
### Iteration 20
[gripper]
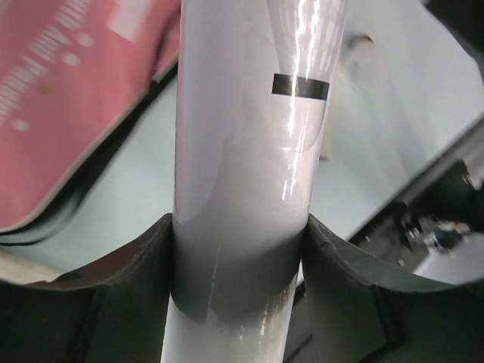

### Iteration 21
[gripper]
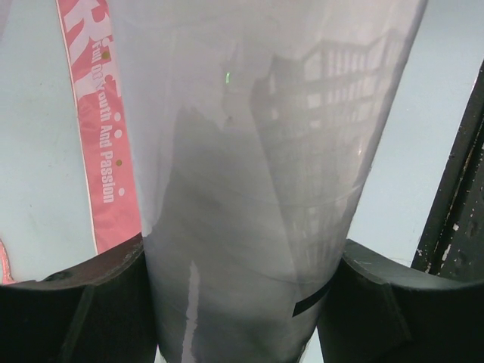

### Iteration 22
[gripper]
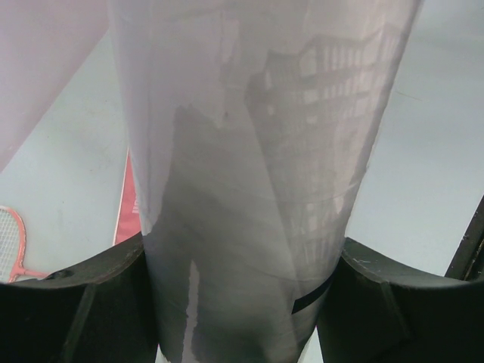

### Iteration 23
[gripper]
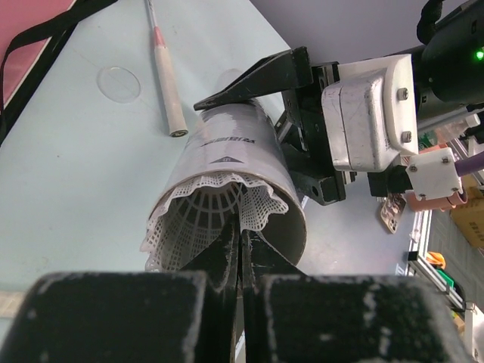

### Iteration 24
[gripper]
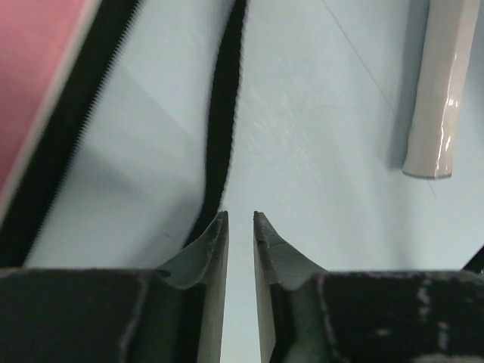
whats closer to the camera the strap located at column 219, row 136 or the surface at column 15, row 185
surface at column 15, row 185
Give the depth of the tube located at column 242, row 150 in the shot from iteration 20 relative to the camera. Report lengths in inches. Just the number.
3.9
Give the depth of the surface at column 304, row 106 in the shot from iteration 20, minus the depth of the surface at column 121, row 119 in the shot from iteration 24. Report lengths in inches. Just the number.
-1.7
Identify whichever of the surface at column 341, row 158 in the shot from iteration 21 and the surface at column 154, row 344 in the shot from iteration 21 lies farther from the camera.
surface at column 154, row 344 in the shot from iteration 21
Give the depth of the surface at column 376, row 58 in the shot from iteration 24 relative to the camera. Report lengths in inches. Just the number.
7.3
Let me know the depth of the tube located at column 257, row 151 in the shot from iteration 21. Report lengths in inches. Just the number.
2.3
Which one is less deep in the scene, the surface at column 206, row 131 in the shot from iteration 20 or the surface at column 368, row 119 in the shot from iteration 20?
surface at column 206, row 131 in the shot from iteration 20
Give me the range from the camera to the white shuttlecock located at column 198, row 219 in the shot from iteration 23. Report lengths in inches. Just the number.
6.4
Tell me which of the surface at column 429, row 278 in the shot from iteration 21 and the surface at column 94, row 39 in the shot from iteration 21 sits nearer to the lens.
surface at column 429, row 278 in the shot from iteration 21
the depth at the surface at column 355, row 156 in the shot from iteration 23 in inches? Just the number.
5.6
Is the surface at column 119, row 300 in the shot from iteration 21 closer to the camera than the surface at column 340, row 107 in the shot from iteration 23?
yes
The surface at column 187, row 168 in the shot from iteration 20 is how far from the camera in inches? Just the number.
4.3
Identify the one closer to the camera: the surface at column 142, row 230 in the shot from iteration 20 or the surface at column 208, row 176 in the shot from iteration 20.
surface at column 208, row 176 in the shot from iteration 20
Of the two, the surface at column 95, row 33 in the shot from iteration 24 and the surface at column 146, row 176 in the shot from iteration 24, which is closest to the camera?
surface at column 95, row 33 in the shot from iteration 24
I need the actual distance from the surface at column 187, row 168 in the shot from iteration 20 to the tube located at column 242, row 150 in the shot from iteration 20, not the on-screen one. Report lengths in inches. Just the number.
0.9
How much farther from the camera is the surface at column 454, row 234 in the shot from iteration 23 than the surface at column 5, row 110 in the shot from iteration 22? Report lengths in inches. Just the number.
100.4
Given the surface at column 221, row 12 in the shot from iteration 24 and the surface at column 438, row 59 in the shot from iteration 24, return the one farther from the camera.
surface at column 438, row 59 in the shot from iteration 24
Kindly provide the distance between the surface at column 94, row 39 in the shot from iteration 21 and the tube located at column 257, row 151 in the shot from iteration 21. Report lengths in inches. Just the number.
18.0
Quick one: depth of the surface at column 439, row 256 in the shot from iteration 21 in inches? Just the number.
10.5
